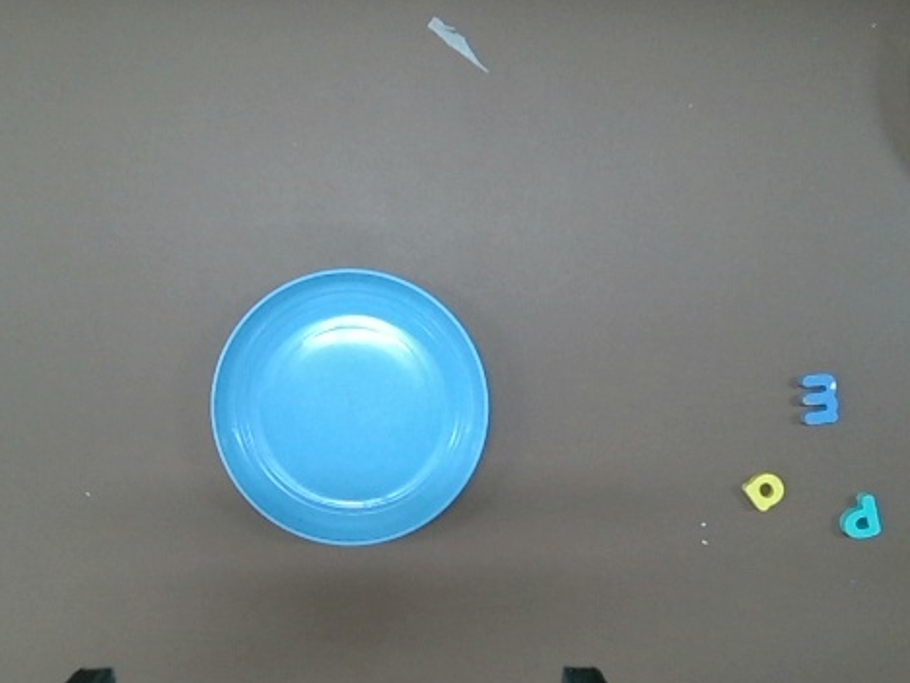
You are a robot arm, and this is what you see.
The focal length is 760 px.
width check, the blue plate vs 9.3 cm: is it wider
Yes
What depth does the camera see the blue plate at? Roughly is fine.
Around 55 cm
